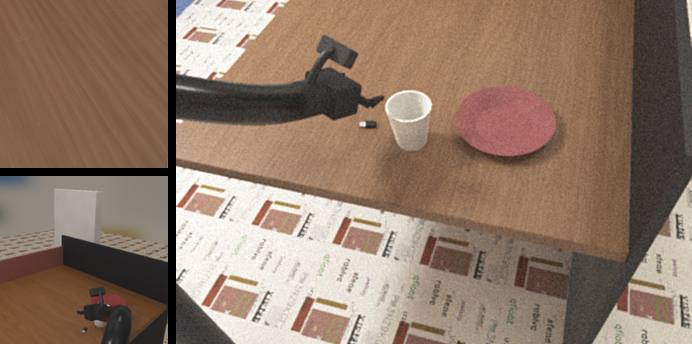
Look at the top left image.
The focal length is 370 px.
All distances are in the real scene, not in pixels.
**Question:** What is the Euclidean distance between point [56, 127] and point [143, 140]? Tell me briefly.
**Answer:** Taking depth into account, point [56, 127] and point [143, 140] are 64mm apart.

**Question:** What is the Euclidean distance between point [14, 71] and point [97, 160]? Tell me briefly.
**Answer:** Taking depth into account, point [14, 71] and point [97, 160] are 113mm apart.

**Question:** What is the Euclidean distance between point [122, 85] and point [37, 142]? Tell me briefly.
**Answer:** Taking depth into account, point [122, 85] and point [37, 142] are 84mm apart.

**Question:** depth from camera for point [37, 142]
Use a full sentence.
**Answer:** From where the picture was taken, point [37, 142] is about 261mm away.

**Question:** farther from camera: point [2, 74] or point [97, 160]? Use a full sentence.
**Answer:** Between point [2, 74] and point [97, 160], the object deeper in the scene is point [2, 74].

**Question:** Which object, point [56, 127] or point [14, 71], has more distance to the camera? Use a full sentence.
**Answer:** Of point [56, 127] and point [14, 71], the one with the larger depth is point [14, 71].

